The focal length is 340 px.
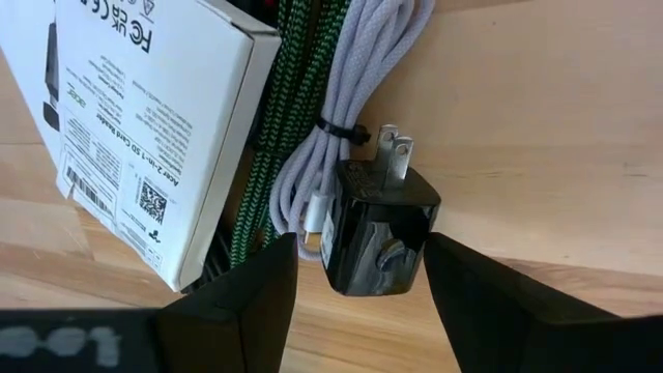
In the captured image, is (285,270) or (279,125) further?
(279,125)

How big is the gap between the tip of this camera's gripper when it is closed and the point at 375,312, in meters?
0.066

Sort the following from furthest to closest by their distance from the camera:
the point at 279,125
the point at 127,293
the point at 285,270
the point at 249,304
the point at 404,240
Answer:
the point at 127,293 > the point at 279,125 > the point at 404,240 > the point at 285,270 > the point at 249,304

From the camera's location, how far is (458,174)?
0.402 feet

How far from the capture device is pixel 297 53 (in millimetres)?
115

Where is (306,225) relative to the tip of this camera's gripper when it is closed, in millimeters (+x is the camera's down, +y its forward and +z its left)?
(-5, 24, 21)

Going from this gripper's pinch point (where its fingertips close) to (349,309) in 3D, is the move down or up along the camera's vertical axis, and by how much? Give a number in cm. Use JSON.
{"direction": "down", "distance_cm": 4.0}

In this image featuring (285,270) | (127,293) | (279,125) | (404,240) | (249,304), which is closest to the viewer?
(249,304)

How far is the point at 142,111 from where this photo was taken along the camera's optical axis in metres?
0.113

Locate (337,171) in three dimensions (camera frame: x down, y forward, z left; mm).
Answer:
(-6, 117, -1)

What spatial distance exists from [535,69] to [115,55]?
0.442 ft

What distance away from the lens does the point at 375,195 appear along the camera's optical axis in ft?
0.337

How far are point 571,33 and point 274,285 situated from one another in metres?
0.108

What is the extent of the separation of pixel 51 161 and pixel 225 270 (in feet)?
0.510

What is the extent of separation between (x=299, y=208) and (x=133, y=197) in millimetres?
66

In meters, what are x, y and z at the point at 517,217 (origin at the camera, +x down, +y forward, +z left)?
(0.010, 0.120, -0.066)

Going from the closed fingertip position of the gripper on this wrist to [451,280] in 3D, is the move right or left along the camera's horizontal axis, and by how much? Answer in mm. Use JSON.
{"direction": "right", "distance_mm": 20}

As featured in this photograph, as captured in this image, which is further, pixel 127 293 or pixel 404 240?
pixel 127 293

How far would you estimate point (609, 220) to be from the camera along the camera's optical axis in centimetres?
10.9

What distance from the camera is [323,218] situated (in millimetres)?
132

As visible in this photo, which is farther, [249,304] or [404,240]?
[404,240]

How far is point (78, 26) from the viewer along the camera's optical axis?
0.376 feet

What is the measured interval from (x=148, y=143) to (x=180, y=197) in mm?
22

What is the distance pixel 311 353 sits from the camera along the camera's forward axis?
0.624 feet

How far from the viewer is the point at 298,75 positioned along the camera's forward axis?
0.122 meters

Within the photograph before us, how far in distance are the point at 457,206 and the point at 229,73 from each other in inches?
3.62

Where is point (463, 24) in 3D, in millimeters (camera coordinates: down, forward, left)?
(-52, 105, -41)
